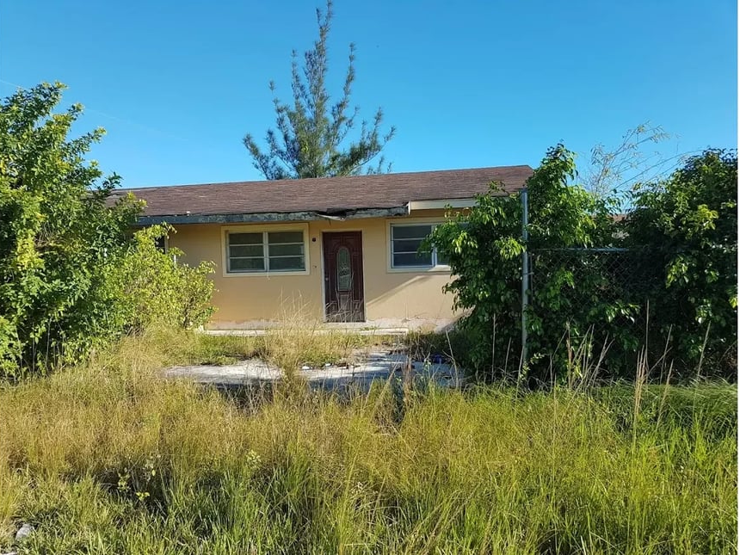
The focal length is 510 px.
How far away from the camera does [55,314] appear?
5.31 metres

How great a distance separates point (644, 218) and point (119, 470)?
449 centimetres

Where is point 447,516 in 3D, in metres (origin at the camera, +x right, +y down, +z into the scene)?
(0.37, 1.14, 2.46)

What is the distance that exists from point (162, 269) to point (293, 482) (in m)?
7.15

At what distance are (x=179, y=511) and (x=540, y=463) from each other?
1.95 meters

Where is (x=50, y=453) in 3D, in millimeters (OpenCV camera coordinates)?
(-2097, 1157, 3352)

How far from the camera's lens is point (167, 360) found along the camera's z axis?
22.3 ft

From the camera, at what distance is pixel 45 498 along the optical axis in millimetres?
2943

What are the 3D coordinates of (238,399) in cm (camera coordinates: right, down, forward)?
(-115, 107, 447)

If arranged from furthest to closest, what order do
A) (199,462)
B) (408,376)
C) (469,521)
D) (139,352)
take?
1. (139,352)
2. (408,376)
3. (199,462)
4. (469,521)

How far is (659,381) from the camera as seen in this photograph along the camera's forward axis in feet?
13.4

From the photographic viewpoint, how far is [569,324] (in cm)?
436

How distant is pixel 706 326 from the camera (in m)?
4.15

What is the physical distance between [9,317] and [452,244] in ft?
14.2

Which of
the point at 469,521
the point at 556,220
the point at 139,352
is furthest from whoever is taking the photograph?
the point at 139,352

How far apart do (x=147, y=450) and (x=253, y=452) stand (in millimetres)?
823

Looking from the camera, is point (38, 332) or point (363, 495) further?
point (38, 332)

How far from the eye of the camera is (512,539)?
2.26 meters

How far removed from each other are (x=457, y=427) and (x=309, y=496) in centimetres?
102

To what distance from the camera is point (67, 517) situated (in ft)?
9.10

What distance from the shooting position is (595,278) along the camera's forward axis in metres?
4.40

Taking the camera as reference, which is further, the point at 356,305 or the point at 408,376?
the point at 356,305

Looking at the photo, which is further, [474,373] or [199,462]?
[474,373]
